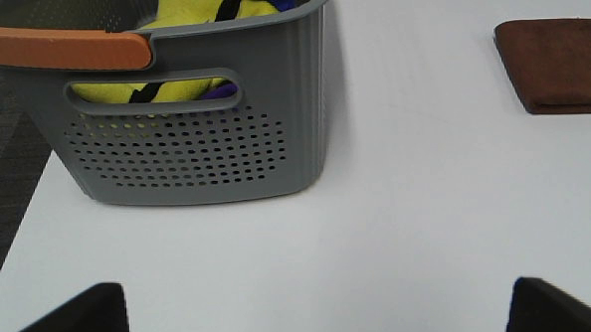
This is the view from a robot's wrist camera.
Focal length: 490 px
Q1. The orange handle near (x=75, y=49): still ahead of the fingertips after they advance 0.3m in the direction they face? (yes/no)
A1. no

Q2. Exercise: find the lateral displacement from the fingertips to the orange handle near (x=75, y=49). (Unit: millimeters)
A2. 140mm left to line up with the orange handle near (x=75, y=49).

